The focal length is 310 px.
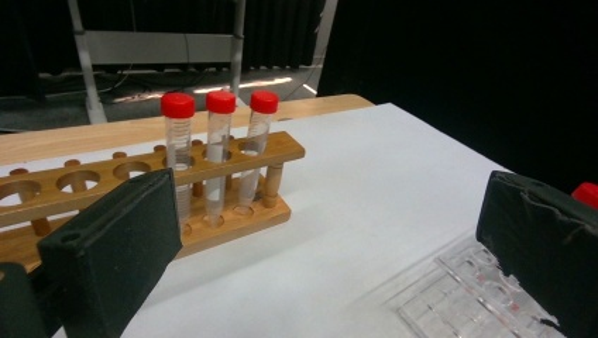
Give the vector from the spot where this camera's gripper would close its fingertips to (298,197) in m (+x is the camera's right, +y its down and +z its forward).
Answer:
(-0.010, 0.025, 0.233)

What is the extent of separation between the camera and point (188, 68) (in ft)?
7.047

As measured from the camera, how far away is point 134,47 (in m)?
1.466

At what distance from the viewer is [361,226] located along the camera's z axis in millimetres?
329

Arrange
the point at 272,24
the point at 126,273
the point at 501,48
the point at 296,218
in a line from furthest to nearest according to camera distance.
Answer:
the point at 272,24 → the point at 501,48 → the point at 296,218 → the point at 126,273

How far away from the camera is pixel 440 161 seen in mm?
482

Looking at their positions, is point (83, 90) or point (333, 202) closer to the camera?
point (333, 202)

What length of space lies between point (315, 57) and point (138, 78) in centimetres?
148.5

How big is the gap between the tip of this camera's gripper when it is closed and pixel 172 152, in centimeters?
14.1

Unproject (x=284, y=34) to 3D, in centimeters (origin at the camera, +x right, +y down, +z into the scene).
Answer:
(-11.5, -104.8, 236.9)

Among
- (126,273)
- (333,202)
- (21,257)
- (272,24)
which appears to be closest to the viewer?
(126,273)

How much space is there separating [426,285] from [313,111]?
388mm

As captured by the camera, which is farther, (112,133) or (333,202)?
(112,133)

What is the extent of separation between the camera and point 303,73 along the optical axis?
2600 mm

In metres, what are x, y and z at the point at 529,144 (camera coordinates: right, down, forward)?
(0.682, -0.074, 0.898)

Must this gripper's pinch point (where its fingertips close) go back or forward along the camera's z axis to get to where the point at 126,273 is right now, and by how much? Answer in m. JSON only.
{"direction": "back", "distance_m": 0.047}

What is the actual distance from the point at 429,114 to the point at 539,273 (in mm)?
1269

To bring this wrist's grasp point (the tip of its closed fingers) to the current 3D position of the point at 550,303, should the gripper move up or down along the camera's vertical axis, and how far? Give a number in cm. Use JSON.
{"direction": "down", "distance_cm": 2.3}

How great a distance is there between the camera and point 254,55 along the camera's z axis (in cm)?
233.4

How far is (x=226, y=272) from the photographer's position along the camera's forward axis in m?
0.252

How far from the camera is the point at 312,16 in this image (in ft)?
7.925

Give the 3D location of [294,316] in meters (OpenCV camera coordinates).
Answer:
(-0.004, 0.112, 0.233)

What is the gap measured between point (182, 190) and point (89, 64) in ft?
4.960

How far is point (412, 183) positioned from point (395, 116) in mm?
224

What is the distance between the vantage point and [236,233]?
0.278 meters

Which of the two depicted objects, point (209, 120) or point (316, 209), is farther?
point (316, 209)

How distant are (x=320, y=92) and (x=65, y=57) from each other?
1.455 metres
